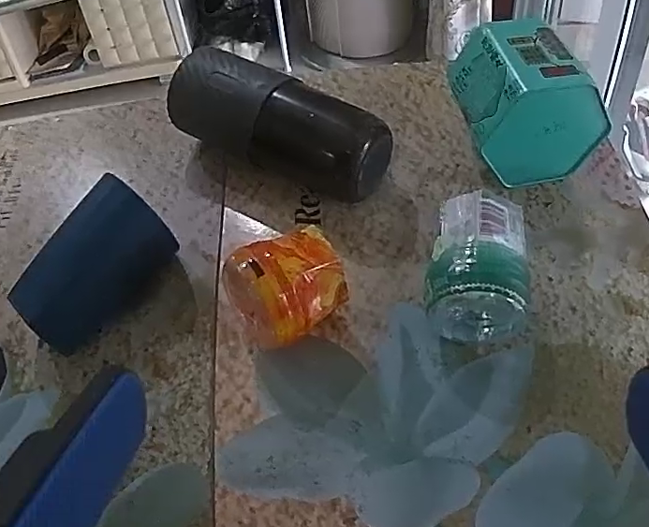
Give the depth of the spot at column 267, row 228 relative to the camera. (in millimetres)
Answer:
430
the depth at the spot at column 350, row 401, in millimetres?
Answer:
345
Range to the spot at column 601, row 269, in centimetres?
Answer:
37.4
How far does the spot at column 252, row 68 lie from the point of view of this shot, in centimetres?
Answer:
42.4
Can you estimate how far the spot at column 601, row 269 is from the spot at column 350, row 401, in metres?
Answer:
0.198
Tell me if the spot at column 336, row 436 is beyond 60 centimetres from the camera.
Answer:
no
